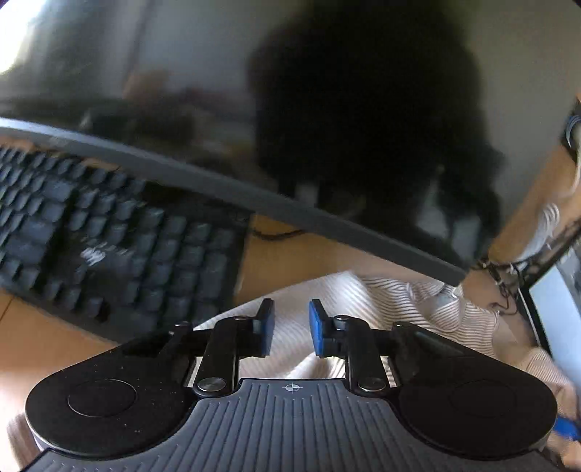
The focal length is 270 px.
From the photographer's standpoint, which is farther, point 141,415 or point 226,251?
point 226,251

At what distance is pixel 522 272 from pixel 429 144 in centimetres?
56.3

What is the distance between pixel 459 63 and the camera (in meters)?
0.104

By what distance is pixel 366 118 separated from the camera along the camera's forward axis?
13.6 cm

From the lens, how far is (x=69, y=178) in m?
0.181

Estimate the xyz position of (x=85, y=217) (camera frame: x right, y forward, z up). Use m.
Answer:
(-0.164, 0.177, 0.021)

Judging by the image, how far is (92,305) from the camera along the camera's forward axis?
153 millimetres

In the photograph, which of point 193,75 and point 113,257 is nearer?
point 193,75

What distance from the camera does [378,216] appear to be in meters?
0.175

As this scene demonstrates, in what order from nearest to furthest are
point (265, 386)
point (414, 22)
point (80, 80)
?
point (265, 386), point (414, 22), point (80, 80)

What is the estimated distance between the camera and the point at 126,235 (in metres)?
0.185

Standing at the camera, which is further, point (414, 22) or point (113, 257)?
point (113, 257)

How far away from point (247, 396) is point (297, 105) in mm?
136

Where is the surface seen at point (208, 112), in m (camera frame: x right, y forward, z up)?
(-0.045, 0.139, 0.074)

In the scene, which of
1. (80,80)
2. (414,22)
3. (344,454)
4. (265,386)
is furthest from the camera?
(80,80)

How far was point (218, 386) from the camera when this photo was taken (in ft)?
0.205

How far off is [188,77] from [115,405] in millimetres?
154

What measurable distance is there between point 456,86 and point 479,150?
44 mm

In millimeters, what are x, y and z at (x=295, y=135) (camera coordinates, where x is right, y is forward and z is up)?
(3, 147, 60)

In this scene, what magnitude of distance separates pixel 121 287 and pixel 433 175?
220 millimetres

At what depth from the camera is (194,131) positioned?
5.81 inches

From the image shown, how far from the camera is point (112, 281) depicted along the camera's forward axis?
0.166 m

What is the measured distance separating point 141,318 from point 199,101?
0.464ft
